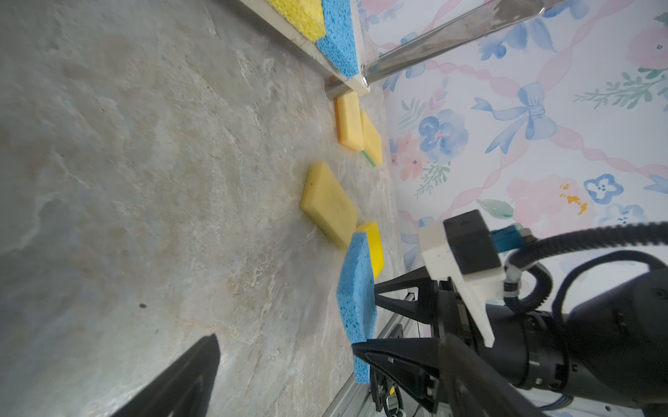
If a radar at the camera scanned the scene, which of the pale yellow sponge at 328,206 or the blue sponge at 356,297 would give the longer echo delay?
the pale yellow sponge
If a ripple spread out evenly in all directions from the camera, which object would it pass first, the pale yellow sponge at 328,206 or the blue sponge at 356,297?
the blue sponge
